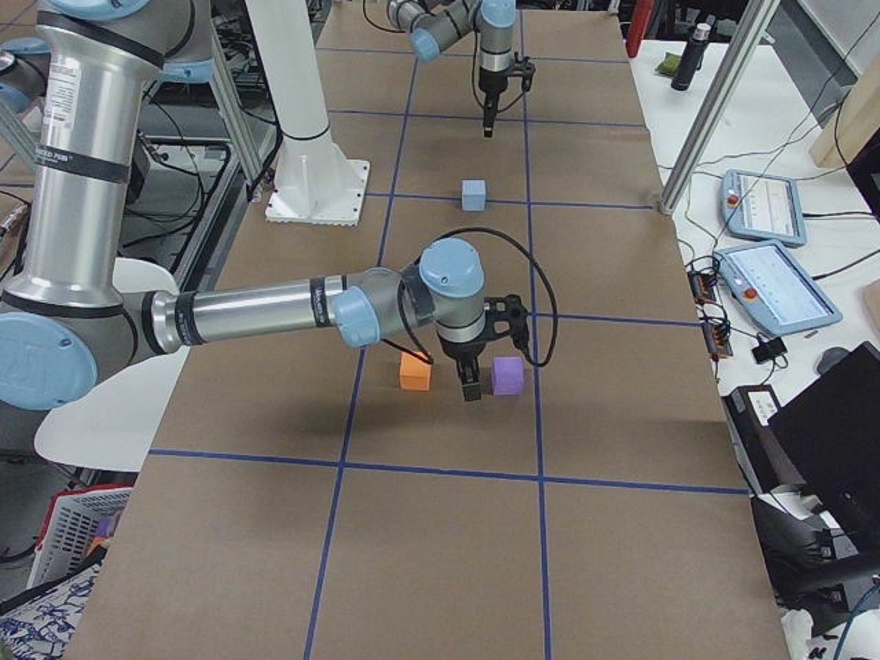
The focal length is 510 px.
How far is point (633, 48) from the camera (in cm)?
209.5
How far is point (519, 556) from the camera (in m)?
0.924
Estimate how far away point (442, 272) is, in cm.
61.0
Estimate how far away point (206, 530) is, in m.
0.948
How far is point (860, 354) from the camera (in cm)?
77.8
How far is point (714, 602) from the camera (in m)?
0.878
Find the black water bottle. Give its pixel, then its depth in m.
(692, 59), 1.912 m
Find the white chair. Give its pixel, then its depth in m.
(112, 424), 1.481 m
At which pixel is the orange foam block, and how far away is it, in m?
(414, 373), 1.070 m
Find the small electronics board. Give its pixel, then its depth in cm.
(714, 321), 130.1 cm
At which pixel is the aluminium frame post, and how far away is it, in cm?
(754, 25), 102.1 cm
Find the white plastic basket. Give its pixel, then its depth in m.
(68, 530), 1.609 m
